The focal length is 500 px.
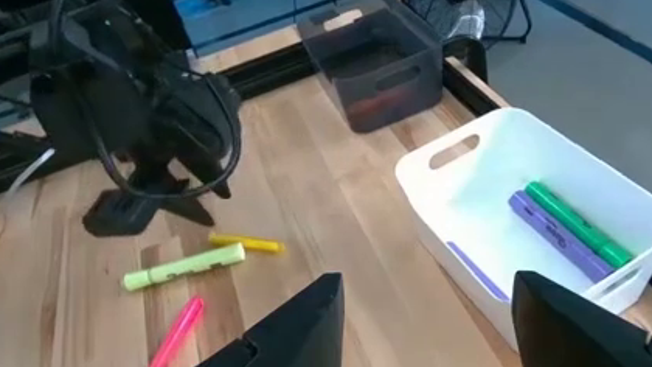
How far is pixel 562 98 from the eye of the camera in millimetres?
1908

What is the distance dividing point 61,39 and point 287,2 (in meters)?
3.138

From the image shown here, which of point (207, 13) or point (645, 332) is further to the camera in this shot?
point (207, 13)

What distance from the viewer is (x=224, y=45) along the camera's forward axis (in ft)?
9.806

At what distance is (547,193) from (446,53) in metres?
0.277

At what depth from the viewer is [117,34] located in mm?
360

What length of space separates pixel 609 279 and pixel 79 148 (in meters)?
0.351

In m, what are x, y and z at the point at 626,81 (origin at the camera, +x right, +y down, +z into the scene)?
(1.195, -0.408, 1.878)

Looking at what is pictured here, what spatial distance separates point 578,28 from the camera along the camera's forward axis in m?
2.245

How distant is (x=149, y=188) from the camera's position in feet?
1.355

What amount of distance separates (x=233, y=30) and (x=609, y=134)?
7.335 ft

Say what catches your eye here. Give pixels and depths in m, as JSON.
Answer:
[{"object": "purple marker", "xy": [562, 229], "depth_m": 0.408}]

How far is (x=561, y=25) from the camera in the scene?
7.549 feet

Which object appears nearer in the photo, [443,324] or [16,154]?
[443,324]

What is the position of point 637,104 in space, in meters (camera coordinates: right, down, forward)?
(1.169, -0.297, 1.764)

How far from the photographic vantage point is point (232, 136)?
1.361 feet

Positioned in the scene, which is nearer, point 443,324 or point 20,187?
point 443,324

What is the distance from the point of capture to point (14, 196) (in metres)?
0.703
